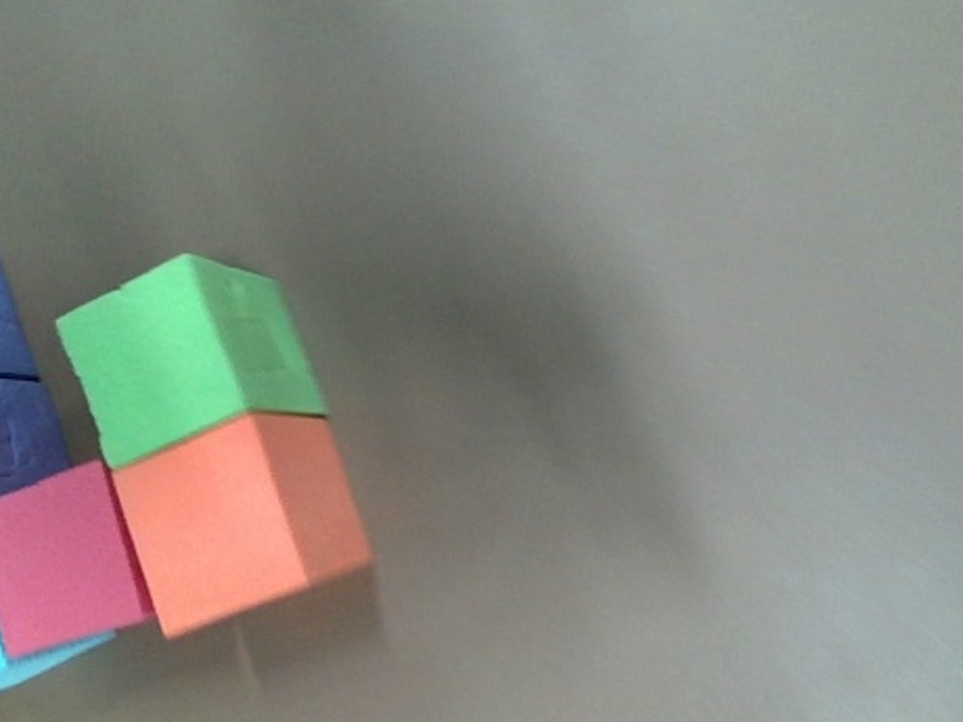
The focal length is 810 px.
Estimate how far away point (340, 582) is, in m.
0.34
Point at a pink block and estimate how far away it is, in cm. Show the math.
Location: (57, 551)
Opposite edges: (31, 485), (81, 637)
Size in pixels = sqrt((81 - 31)**2 + (637 - 485)**2) = 160 px
Real size ~ 5.8 cm
Distance = focal length * real size / size in pixels = 810 * 5.8 / 160 = 29.4 cm
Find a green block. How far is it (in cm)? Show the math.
Location: (187, 348)
Opposite edges: (86, 395), (292, 320)
Size in pixels = sqrt((292 - 86)**2 + (395 - 320)**2) = 219 px
Real size ~ 8.3 cm
Distance = focal length * real size / size in pixels = 810 * 8.3 / 219 = 30.7 cm
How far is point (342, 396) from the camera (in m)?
0.34
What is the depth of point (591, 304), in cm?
31.5
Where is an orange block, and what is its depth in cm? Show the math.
Location: (243, 520)
Opposite edges: (136, 552), (344, 476)
Size in pixels = sqrt((344 - 136)**2 + (552 - 476)**2) = 221 px
Real size ~ 8.1 cm
Distance = focal length * real size / size in pixels = 810 * 8.1 / 221 = 29.7 cm
